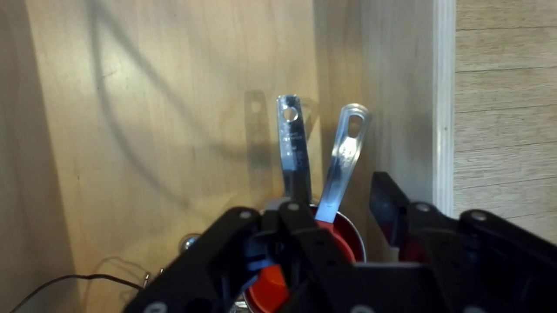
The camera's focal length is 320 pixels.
gripper opening for the metal handle at (347, 148): 0.015 metres
the metal handle at (347, 148) camera depth: 0.197 metres
the metal handle at (347, 148) measured length: 0.076 metres
